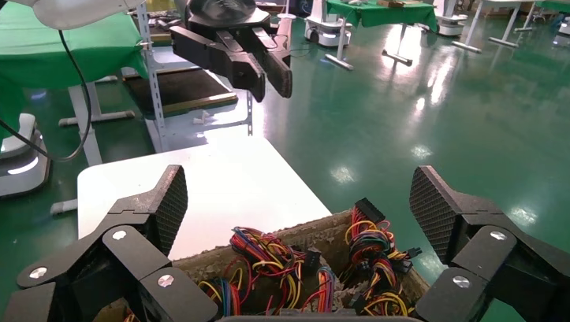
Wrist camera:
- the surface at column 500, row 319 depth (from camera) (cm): 143
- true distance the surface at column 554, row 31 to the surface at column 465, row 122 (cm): 509
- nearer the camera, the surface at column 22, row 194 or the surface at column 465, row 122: surface at column 22, row 194
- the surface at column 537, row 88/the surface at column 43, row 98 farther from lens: surface at column 537, row 88
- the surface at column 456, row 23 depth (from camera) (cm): 542
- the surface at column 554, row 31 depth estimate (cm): 618
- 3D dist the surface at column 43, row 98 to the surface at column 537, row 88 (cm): 474
